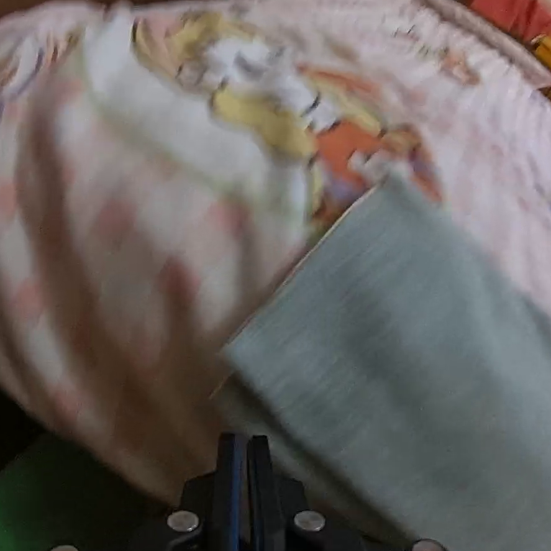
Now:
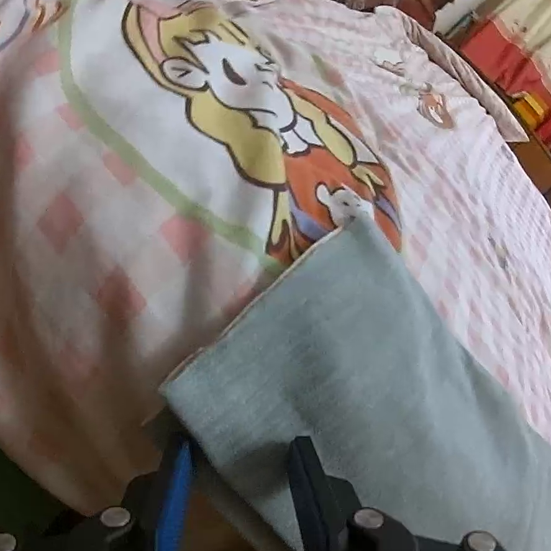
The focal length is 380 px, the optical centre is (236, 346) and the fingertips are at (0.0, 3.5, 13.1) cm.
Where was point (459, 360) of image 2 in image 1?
[518, 305]
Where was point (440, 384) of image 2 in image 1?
[499, 328]
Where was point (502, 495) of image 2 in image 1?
out of view
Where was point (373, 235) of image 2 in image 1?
[408, 192]
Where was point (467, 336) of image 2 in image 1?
[525, 282]
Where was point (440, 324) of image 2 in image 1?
[492, 271]
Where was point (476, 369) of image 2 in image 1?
[537, 314]
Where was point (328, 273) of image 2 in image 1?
[369, 230]
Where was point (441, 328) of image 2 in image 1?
[494, 275]
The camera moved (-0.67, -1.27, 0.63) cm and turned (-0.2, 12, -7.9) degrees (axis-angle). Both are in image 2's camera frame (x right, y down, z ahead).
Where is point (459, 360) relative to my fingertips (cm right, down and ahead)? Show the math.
Same point in image 1: (518, 305)
Lens distortion: too large to triangulate
Estimated depth ≈ 16.9 cm
Right of the camera ≈ 11.3 cm
Down from the camera ≈ 0.7 cm
From the fingertips = (right, down, depth) - fingertips = (11.3, 0.7, 16.9) - (0.0, 3.5, 13.1) = (11.3, -2.8, 3.8) cm
If I closed now, would that point be between the fingertips? no
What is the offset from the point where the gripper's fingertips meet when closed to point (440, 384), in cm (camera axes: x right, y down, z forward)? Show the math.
Same point in image 1: (499, 328)
Lens distortion: too large to triangulate
Estimated depth ≈ 15.6 cm
Right of the camera ≈ 9.4 cm
Down from the camera ≈ 1.7 cm
From the fingertips = (right, down, depth) - fingertips = (9.4, 1.7, 15.6) - (0.0, 3.5, 13.1) = (9.4, -1.8, 2.5) cm
If I closed now, would that point be between the fingertips? no
